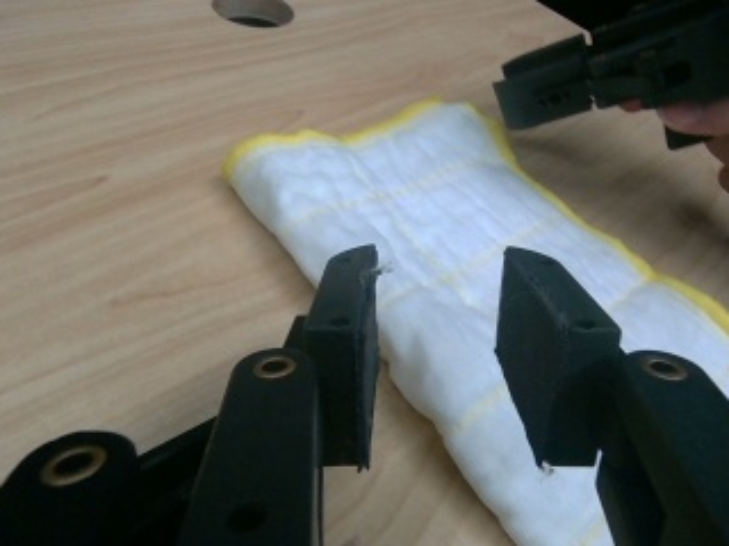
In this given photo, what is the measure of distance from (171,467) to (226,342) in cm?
10.0

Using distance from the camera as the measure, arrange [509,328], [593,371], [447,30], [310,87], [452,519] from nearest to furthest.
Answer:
[593,371], [509,328], [452,519], [310,87], [447,30]

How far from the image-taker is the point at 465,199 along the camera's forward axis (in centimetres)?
21.6

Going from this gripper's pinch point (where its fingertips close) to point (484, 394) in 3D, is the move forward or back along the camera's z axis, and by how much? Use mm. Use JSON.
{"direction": "forward", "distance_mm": 39}

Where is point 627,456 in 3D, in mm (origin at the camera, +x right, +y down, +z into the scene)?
(37, 26, 66)

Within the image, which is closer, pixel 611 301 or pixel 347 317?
pixel 347 317

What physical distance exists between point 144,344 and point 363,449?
102 mm

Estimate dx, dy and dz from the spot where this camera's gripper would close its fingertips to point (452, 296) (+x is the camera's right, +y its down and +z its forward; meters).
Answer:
(0.015, 0.006, 0.065)

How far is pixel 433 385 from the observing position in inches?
5.98

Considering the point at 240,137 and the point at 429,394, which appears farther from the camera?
the point at 240,137

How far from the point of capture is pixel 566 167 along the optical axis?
0.870 feet

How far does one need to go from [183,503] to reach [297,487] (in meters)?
0.02

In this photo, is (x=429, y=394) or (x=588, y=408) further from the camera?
(x=429, y=394)

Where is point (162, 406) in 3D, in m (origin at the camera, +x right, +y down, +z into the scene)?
(-0.059, 0.039, 0.148)

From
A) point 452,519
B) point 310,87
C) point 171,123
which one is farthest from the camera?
point 310,87

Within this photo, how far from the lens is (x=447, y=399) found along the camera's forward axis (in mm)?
149

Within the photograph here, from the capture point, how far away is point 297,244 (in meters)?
0.18

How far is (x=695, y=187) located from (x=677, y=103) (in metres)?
0.12

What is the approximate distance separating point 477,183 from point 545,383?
0.16m

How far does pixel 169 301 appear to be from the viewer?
17.0cm

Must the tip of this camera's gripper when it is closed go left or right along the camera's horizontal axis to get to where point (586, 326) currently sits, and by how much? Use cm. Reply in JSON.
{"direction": "right", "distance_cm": 1.7}

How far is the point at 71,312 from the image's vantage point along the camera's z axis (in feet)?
0.53

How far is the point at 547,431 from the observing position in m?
0.08

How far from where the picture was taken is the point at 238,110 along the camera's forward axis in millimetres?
244

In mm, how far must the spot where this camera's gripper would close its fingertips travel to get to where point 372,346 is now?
25

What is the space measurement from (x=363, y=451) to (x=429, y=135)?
7.35 inches

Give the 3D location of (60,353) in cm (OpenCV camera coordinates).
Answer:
(-9.1, 2.4, 15.3)
